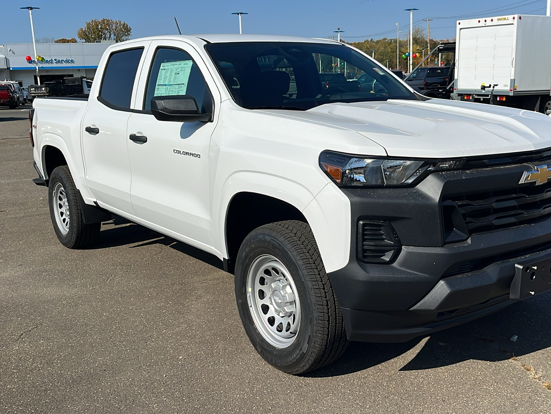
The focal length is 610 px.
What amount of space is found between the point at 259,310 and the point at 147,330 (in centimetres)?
96

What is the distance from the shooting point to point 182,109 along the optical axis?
3.76m

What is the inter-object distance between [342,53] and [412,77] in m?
24.1

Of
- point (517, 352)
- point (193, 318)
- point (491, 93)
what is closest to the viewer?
point (517, 352)

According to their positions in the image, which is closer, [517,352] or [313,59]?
[517,352]

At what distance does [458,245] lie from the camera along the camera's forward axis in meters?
2.86

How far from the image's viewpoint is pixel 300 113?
12.0ft

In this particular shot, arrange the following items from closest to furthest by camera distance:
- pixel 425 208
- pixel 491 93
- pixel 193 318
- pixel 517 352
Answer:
pixel 425 208 → pixel 517 352 → pixel 193 318 → pixel 491 93

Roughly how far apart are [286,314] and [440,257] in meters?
1.03

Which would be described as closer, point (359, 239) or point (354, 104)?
point (359, 239)

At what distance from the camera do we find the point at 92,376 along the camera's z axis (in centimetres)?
354

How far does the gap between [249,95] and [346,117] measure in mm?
744

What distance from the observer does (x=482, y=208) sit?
2.95m

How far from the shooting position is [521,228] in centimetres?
309

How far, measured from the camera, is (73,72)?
70.3 metres

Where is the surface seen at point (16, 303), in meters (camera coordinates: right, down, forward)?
(-1.98, 0.74, 4.73)

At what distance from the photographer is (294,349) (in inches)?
130

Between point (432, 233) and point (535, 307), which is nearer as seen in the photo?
point (432, 233)

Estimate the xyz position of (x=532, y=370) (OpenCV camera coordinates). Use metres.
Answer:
(1.45, 0.92, 3.39)

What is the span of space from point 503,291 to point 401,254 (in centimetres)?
59

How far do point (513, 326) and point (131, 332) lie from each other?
253cm

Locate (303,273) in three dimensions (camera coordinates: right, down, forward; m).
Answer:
(0.14, 0.34, 3.08)

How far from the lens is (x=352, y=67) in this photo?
187 inches
